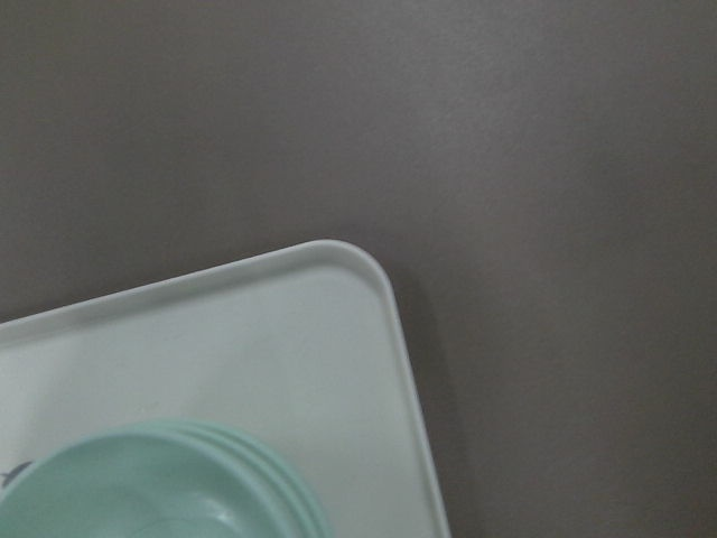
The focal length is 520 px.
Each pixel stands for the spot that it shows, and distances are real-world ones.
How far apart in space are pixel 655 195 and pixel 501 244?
0.254 ft

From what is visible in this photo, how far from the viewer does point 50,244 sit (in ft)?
0.932

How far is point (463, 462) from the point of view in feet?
0.791

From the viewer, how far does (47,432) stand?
0.265m

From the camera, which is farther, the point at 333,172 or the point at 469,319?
the point at 333,172

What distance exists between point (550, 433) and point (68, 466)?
0.203m

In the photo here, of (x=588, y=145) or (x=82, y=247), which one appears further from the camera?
(x=82, y=247)

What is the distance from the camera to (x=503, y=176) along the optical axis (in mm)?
261

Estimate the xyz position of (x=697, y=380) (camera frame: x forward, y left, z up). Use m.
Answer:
(0.235, -0.154, -0.052)

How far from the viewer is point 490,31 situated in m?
0.274

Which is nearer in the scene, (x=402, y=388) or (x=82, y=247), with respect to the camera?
(x=402, y=388)

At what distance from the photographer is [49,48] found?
1.000 feet

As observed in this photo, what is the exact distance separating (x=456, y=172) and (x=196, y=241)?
0.461 ft

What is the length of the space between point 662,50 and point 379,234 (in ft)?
0.561

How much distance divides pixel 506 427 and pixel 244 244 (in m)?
0.158

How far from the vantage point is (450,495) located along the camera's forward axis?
0.785 ft

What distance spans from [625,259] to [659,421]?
0.076 meters

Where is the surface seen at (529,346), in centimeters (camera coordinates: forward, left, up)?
(24.6, -8.0, -3.8)

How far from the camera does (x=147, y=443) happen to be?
20.2 cm

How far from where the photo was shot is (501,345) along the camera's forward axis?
24.8 centimetres

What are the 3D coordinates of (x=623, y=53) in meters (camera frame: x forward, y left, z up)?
(0.264, -0.134, 0.109)
